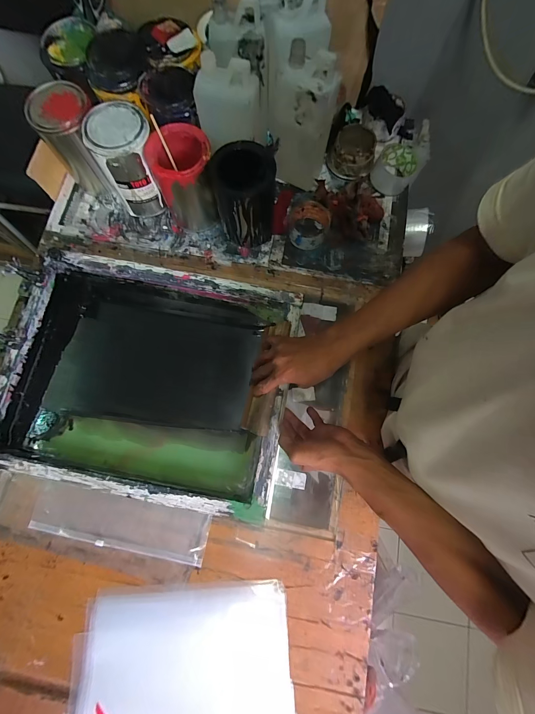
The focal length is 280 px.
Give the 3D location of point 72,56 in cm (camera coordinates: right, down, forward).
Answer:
(-34.4, -53.0, 50.0)

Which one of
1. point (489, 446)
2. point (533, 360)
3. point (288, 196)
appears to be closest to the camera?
point (533, 360)

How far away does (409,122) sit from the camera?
2.158 ft

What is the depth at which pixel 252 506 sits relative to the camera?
1.461 feet

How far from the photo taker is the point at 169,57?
0.492 metres

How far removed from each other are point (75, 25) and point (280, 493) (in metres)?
0.905

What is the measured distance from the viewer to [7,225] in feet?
2.819

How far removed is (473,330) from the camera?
269 mm

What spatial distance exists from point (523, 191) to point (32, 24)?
1103mm

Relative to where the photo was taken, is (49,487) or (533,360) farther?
(49,487)

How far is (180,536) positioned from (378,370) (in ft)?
1.492

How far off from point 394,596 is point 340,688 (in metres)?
0.172

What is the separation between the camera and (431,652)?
3.413 feet

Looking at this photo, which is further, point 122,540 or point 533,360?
point 122,540

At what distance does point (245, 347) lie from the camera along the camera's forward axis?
542 millimetres

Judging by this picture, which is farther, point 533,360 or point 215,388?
point 215,388

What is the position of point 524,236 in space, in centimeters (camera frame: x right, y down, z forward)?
(25.3, -11.9, 27.9)

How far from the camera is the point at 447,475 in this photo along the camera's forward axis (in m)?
0.272

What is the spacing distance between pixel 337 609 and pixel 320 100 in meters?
0.812

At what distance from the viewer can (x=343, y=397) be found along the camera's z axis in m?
0.539

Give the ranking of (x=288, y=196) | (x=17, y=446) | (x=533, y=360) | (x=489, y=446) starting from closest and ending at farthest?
(x=533, y=360)
(x=489, y=446)
(x=17, y=446)
(x=288, y=196)

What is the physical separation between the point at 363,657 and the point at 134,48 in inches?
41.90

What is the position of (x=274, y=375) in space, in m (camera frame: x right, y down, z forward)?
(0.010, 0.027, 0.414)
